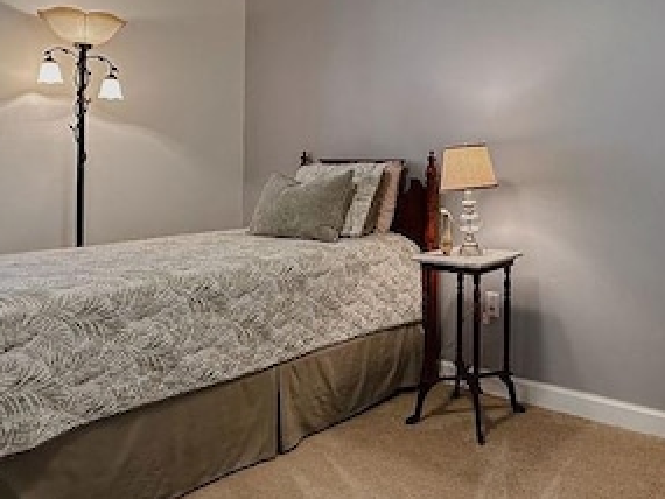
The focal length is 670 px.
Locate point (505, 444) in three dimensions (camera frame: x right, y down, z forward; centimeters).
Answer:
(74, 82, 277)

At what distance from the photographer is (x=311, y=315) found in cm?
297

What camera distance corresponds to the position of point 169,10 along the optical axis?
168 inches

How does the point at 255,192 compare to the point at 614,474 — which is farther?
the point at 255,192

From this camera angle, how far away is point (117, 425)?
2.41 meters

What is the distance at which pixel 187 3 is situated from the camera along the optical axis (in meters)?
4.35

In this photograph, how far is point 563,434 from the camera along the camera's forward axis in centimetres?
282

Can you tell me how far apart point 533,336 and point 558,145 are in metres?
0.94

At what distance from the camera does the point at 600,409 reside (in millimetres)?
2923

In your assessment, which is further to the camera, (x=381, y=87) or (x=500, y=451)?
(x=381, y=87)

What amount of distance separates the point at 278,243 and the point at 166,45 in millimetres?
1762

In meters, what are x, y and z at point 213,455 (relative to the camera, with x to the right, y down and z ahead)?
(-0.41, 0.77, 2.68)

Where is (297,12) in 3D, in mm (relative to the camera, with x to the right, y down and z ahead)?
(-184, -1482, 4259)

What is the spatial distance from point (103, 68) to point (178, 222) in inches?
38.9

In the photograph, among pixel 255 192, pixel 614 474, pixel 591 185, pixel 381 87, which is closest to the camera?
pixel 614 474

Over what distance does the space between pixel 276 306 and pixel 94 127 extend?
1863 millimetres

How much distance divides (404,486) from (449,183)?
1.32 metres

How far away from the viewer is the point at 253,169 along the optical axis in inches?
184

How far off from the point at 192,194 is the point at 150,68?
0.80 meters

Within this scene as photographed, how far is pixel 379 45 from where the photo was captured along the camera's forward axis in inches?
148

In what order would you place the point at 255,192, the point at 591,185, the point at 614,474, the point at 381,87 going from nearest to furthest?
the point at 614,474, the point at 591,185, the point at 381,87, the point at 255,192

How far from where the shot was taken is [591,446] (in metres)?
2.68
